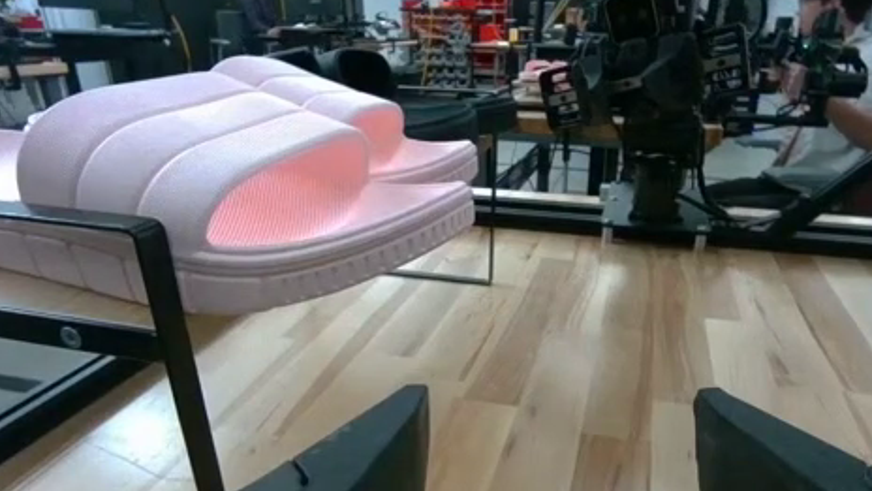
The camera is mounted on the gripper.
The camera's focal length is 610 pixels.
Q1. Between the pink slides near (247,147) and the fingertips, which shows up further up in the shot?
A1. the pink slides near (247,147)

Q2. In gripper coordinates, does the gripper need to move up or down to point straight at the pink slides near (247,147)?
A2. up

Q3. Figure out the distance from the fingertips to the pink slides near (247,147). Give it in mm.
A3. 153

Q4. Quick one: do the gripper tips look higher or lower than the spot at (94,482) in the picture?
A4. higher

